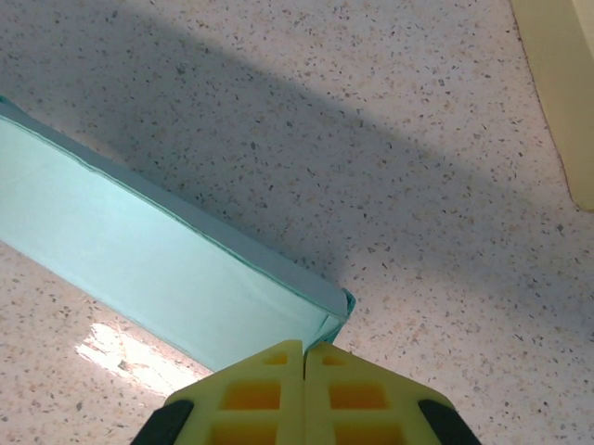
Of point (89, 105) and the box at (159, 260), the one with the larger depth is point (89, 105).
